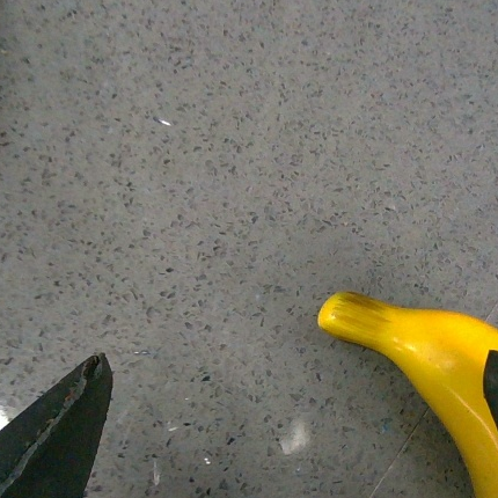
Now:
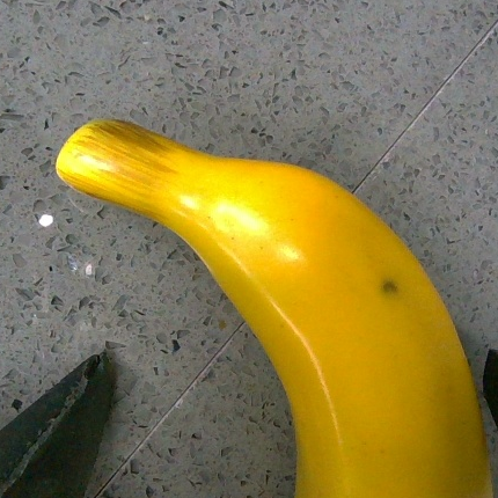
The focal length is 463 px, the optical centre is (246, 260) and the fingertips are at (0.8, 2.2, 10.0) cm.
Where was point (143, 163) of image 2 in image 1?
[371, 317]
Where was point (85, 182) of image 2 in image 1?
[339, 330]
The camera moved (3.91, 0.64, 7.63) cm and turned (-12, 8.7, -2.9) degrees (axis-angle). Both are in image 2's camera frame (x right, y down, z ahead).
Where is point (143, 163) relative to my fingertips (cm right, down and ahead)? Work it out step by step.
Match in image 1: (371, 317)
Lens distortion: small
Without the rotation = (371, 317) rotated by (12, -8.7, 2.9) degrees = (297, 224)
Disparity in x = 297 - 143 = 154 px
Pixels from centre = 297 - 246 = 51 px
Depth = (focal length · move right - pixels from centre · move ahead) / disparity = (463 · 3.91 - 51 · 7.63) / 154 = (1810.33 - 389.13) / 154 = 1421.2 / 154 = 9.2 cm
Right of the camera = (x - centre x) · depth / focal length = (143 - 246) · 9.2 / 463 = -2.0 cm
Down from the camera = (y - centre y) · depth / focal length = (163 - 260) · 9.2 / 463 = -1.9 cm
From the fingertips = (right, down, depth) - fingertips = (-2.0, -1.9, 9.2) - (0.8, 2.2, 10.0) = (-2.8, -4.1, -0.8) cm
Between the fingers? no
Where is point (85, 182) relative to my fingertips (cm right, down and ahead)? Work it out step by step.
Match in image 1: (339, 330)
Lens distortion: small
Without the rotation = (339, 330) rotated by (12, -8.7, 2.9) degrees = (266, 235)
Disparity in x = 266 - 85 = 181 px
Pixels from centre = 266 - 246 = 20 px
Depth = (focal length · move right - pixels from centre · move ahead) / disparity = (463 · 3.91 - 20 · 7.63) / 181 = (1810.33 - 152.6) / 181 = 1657.73 / 181 = 9.2 cm
Right of the camera = (x - centre x) · depth / focal length = (85 - 246) · 9.2 / 463 = -3.2 cm
Down from the camera = (y - centre y) · depth / focal length = (182 - 260) · 9.2 / 463 = -1.5 cm
From the fingertips = (right, down, depth) - fingertips = (-3.2, -1.5, 9.2) - (0.8, 2.2, 10.0) = (-4.0, -3.7, -0.8) cm
Between the fingers? no
